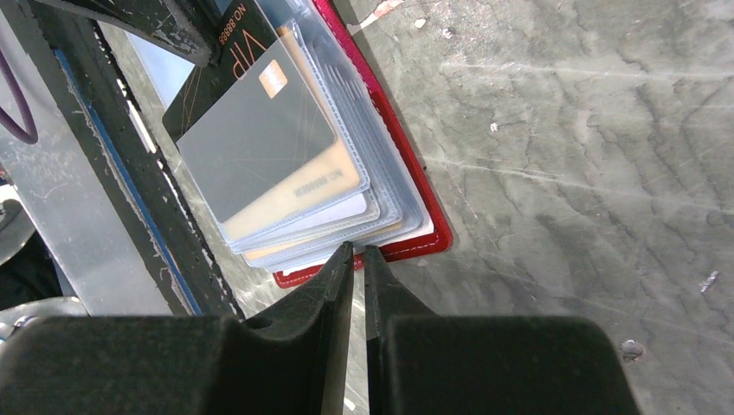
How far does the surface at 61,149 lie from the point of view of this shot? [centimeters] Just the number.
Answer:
34.3
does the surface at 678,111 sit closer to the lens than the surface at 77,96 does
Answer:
Yes.
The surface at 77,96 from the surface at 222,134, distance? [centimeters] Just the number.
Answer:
20.1
